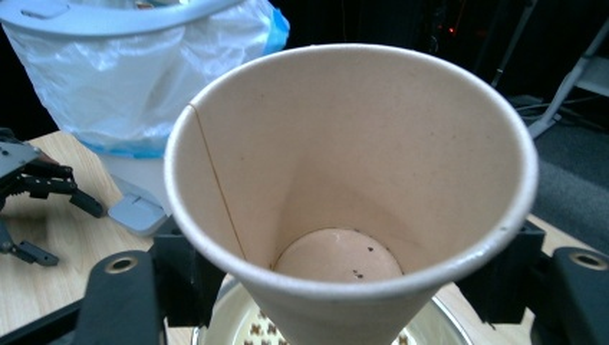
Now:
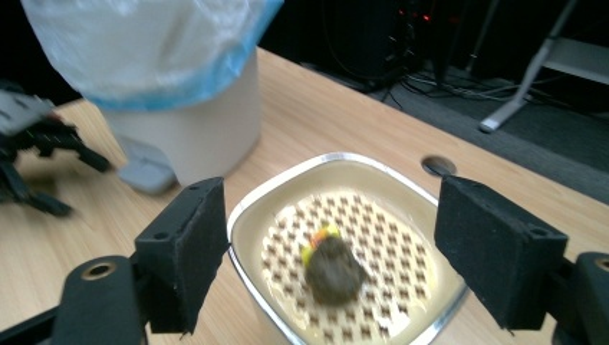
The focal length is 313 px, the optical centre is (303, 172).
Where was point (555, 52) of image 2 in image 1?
[588, 72]
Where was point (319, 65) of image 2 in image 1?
hidden
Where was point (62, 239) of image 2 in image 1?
[46, 281]
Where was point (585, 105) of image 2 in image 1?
out of view
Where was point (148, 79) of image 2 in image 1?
[133, 131]
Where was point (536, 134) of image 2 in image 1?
[564, 157]
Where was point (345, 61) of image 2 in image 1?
hidden
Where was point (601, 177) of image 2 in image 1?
out of view
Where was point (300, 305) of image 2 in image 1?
out of view
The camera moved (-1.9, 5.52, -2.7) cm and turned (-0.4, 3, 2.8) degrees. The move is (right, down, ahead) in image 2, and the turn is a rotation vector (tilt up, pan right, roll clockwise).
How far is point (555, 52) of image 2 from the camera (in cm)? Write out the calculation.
Same point in image 1: (588, 72)
Lens distortion: small
Without the rotation = (588, 72) rotated by (0.4, -3, -2.8) degrees = (555, 61)
Shift in y = 61 − 52 = 9 px, too small to triangulate
Depth by eye ≈ 155.8 cm
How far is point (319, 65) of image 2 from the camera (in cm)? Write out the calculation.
Same point in image 1: hidden, so can't triangulate
Depth by eye ≈ 193.4 cm
